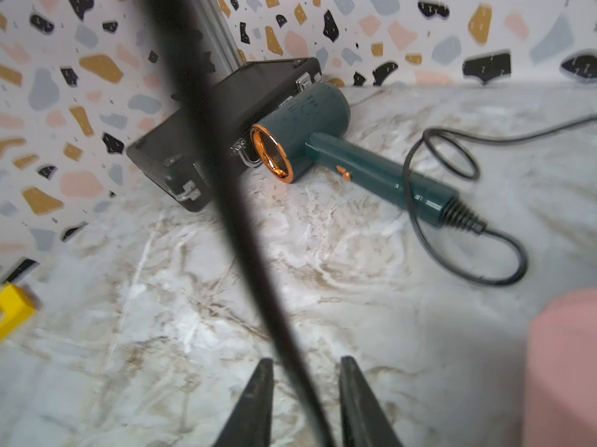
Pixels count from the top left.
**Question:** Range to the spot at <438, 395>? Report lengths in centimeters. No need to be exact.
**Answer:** 15 centimeters

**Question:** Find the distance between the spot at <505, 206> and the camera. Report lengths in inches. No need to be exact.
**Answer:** 8 inches

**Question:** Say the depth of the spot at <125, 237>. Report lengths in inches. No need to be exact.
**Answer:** 15 inches

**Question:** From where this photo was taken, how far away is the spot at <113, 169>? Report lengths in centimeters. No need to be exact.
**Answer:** 55 centimeters

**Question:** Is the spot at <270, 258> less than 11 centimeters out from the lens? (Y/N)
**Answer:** N

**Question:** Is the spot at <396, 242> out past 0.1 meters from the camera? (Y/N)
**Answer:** Y

